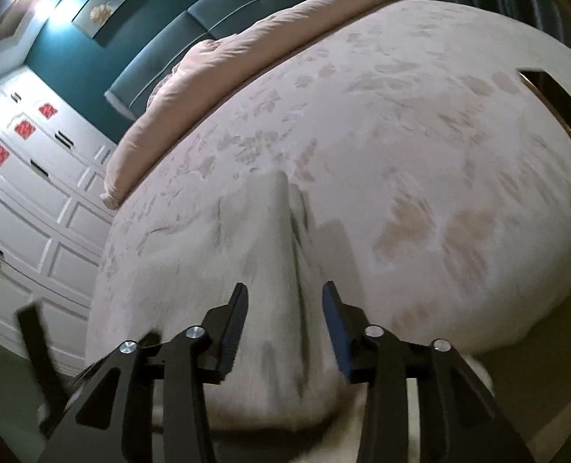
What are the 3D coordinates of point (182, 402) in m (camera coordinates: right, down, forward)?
(-0.027, 0.045, 0.045)

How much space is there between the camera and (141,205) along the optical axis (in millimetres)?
676

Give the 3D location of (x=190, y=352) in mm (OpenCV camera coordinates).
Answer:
(-31, 40, 65)

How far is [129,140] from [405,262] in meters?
1.088

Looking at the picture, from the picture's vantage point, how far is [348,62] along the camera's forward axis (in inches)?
15.79

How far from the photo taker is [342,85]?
358 millimetres

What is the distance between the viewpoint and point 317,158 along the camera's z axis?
29.3 centimetres

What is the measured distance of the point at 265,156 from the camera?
369mm

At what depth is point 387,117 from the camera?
259 millimetres

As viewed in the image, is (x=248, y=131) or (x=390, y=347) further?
(x=248, y=131)

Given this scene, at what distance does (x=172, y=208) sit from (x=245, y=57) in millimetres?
600

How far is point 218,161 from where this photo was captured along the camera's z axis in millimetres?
464

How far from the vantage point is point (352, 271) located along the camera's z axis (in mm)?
197

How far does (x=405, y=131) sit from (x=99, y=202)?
1964 millimetres

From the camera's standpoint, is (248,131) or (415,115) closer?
(415,115)

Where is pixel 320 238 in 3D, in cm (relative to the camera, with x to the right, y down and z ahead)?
(3.5, 0.7, 23.2)

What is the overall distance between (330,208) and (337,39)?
2.118ft

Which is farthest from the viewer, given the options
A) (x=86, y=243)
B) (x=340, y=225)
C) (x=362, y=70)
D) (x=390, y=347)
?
(x=86, y=243)

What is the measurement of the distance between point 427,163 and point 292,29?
780 mm

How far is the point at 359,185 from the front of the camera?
0.236 metres

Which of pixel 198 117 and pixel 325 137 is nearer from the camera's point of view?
pixel 325 137

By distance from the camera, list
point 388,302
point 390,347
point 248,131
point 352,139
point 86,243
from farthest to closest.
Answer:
1. point 86,243
2. point 248,131
3. point 352,139
4. point 388,302
5. point 390,347

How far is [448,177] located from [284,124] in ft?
0.977
